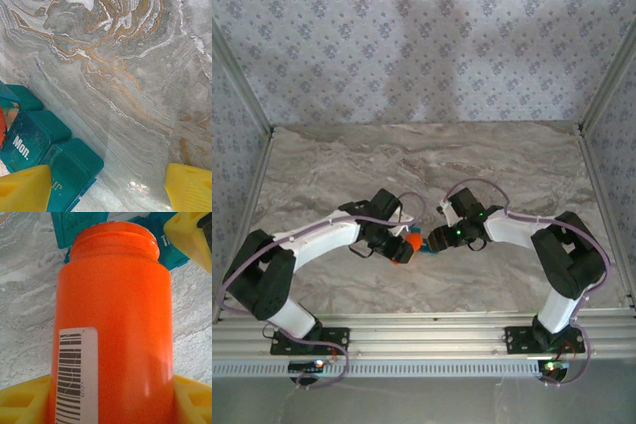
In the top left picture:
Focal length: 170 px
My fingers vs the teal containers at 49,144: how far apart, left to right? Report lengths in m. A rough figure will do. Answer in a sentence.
Taken left-right from the claw, the teal containers at 49,144 is located 0.03 m to the left.
